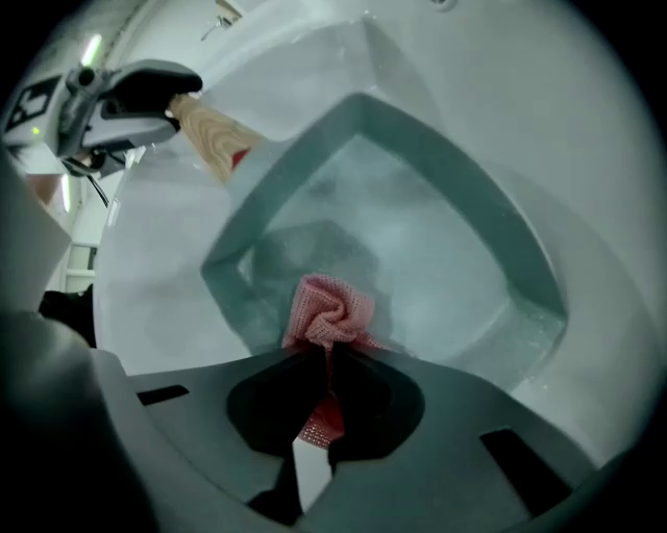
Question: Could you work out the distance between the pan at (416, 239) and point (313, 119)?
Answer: approximately 0.099 metres

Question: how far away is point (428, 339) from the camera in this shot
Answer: approximately 0.098 metres

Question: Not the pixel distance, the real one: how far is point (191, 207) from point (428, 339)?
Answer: approximately 0.271 metres

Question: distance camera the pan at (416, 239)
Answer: approximately 0.097 metres

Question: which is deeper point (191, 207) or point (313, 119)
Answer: point (191, 207)

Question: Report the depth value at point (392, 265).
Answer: approximately 0.101 metres

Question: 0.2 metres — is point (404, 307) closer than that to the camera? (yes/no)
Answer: yes

